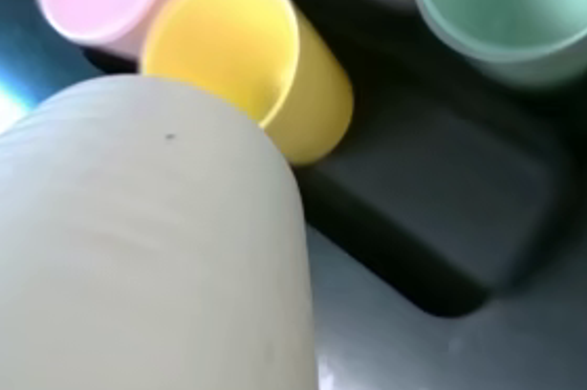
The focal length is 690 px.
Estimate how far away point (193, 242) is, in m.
0.091
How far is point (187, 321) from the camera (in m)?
0.078
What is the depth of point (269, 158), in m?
0.127
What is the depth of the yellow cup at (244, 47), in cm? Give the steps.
True size ≈ 9.5 cm
Edges: (168, 1), (351, 111)
Size in the image = sqrt((351 - 168)^2 + (111 - 1)^2) = 214 px
Distance from the camera = focal length * true size / size in the image = 690 * 9.5 / 214 = 30.6 cm
